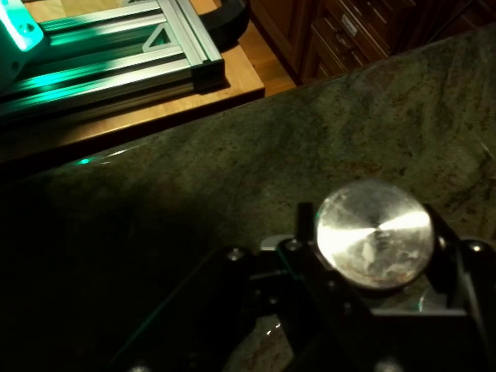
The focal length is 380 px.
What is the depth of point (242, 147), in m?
0.357
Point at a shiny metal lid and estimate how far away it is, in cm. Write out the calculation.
Location: (375, 243)
Opposite edges: (328, 195), (421, 273)
Apparent span = √((421 − 328)² + (273 − 195)²) = 121 px
Actual span ≈ 4.5 cm
Depth = focal length × actual span / apparent span = 380 × 4.5 / 121 = 14.1 cm
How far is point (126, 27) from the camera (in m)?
0.420
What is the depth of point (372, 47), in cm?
101.6
